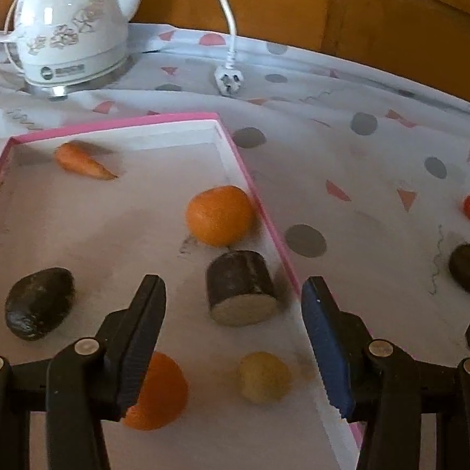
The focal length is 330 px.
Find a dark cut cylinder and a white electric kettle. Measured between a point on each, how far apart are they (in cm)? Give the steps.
Dark cut cylinder: at (242, 287), depth: about 15.5 cm
White electric kettle: at (72, 20), depth: about 29.8 cm
Difference across the image: about 29.6 cm
Depth difference = 29.8 - 15.5 = 14.3 cm
Straight-line distance = sqrt(difference across the image^2 + depth difference^2) = sqrt(29.6^2 + 14.3^2) = 32.9 cm
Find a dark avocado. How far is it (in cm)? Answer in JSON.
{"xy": [39, 303], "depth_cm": 13.8}
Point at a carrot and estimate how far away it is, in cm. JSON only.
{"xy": [84, 159], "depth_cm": 24.4}
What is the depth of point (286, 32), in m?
0.445
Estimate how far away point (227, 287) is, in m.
0.156
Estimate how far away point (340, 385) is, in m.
0.069
